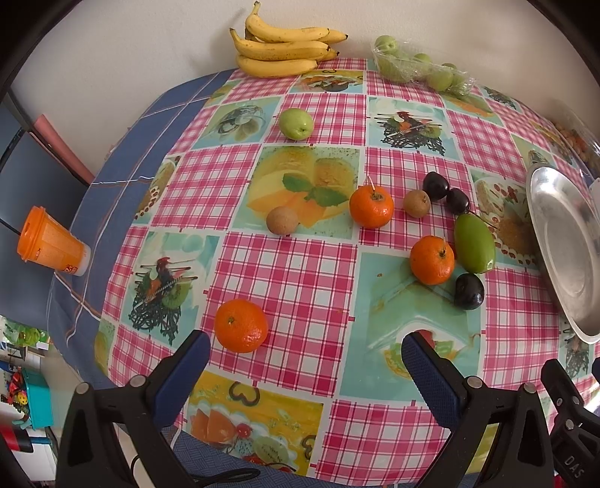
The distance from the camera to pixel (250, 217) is 0.22 m.
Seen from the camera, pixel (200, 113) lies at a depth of 0.32 m.
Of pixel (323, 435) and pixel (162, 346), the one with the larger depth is pixel (162, 346).
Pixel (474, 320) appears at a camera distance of 0.15 m.
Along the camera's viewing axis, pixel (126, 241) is 0.24 m out.
